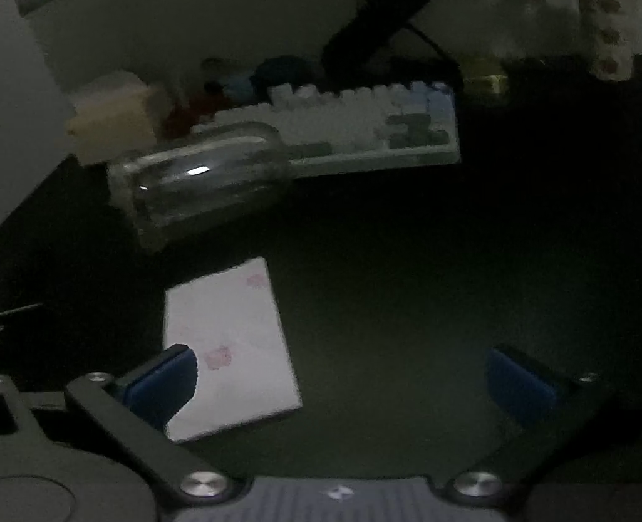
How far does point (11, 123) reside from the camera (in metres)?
0.793

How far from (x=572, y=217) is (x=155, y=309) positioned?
33.3 centimetres

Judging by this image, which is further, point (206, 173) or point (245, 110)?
point (245, 110)

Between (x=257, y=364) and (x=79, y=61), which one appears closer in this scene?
(x=257, y=364)

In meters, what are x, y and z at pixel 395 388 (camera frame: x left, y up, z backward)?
(-0.042, -0.072, -0.257)

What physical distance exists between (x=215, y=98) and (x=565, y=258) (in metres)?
0.509

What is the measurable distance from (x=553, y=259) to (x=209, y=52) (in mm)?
605

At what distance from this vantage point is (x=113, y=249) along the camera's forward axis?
17.13 inches

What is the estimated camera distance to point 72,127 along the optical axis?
23.30 inches

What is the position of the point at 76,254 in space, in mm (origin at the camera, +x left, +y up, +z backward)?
(257, 4, -446)

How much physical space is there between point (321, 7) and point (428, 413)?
1.896 feet

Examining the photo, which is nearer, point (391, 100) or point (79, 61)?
point (391, 100)

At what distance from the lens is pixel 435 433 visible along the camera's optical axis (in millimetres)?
229

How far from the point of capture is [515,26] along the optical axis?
0.561 meters

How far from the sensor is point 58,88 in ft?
2.460

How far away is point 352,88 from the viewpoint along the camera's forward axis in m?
0.594

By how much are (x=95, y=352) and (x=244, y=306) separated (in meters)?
0.127

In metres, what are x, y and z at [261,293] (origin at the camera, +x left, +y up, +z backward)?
(0.044, -0.024, -0.341)

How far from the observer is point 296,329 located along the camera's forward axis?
0.307 meters

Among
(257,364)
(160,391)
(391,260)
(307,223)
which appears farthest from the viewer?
(307,223)

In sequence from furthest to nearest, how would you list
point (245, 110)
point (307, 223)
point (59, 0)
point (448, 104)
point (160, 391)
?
point (59, 0)
point (245, 110)
point (448, 104)
point (307, 223)
point (160, 391)

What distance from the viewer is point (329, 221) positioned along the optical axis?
38.8 centimetres

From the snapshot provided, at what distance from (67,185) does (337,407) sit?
0.538 m
